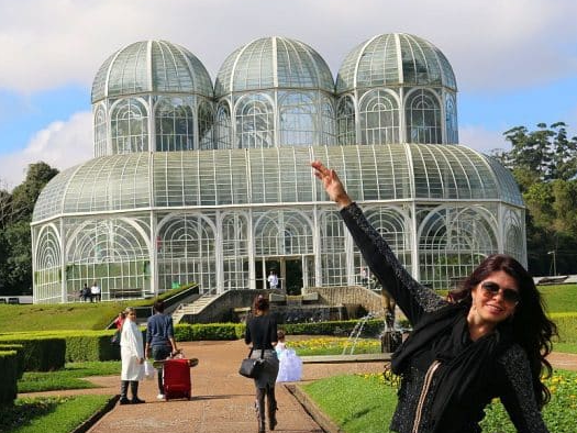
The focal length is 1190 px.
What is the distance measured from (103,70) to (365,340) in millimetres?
31162

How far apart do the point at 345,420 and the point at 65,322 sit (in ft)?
104

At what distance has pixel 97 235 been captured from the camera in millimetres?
53256

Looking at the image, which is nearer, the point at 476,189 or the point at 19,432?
the point at 19,432

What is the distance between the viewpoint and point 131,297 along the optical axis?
51.8 meters

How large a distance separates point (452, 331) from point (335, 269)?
48092mm

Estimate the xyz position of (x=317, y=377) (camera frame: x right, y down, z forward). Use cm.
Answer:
(53, 299, 2207)

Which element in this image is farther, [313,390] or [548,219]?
[548,219]

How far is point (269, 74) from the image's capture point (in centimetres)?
5944

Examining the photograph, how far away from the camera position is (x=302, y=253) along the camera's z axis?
173 feet

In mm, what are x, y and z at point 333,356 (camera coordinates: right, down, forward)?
(864, 2686, 22756)

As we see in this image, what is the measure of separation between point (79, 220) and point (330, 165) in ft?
38.0

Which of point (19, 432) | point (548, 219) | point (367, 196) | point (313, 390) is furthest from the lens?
point (548, 219)

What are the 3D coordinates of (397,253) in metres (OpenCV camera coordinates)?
(4.77, 1.61, 52.07)

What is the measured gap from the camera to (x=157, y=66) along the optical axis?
195 feet

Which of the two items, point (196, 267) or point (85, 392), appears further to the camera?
point (196, 267)

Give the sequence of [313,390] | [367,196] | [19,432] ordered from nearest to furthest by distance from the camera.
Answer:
[19,432] → [313,390] → [367,196]

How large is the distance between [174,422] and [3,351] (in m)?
4.15

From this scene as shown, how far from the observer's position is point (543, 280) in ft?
192

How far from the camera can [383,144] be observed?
56.0 meters

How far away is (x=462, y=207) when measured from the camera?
53.1 metres

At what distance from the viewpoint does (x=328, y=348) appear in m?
28.2

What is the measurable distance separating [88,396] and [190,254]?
33976 millimetres
